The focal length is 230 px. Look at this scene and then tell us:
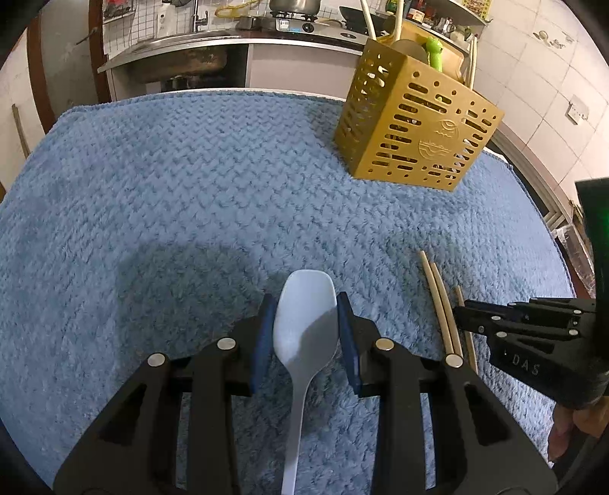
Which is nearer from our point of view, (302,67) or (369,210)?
(369,210)

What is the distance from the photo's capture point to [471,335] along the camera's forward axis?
14.7 cm

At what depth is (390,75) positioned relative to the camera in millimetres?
139

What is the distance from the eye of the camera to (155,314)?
118 millimetres

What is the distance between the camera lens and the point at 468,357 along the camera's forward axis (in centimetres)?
14.0

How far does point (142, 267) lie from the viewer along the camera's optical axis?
132mm

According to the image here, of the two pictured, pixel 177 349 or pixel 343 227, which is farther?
pixel 343 227

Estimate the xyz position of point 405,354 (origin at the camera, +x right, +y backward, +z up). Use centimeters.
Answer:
(3.5, -6.8, -3.8)

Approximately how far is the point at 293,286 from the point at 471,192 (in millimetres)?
309

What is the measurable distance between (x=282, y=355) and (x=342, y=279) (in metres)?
0.07

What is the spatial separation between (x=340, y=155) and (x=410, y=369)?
22.2cm

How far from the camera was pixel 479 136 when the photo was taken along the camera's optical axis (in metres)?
0.18

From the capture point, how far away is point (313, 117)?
0.28 metres

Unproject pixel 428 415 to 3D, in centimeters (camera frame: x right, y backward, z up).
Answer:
(8.4, -11.0, -11.7)

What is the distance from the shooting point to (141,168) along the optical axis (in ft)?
0.58

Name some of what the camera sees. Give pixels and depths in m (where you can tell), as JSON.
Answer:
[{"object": "pale spoon", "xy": [304, 331], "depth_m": 0.104}, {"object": "green-handled utensil", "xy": [434, 53]}]

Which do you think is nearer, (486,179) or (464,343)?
(464,343)

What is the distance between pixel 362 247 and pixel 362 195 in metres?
0.06
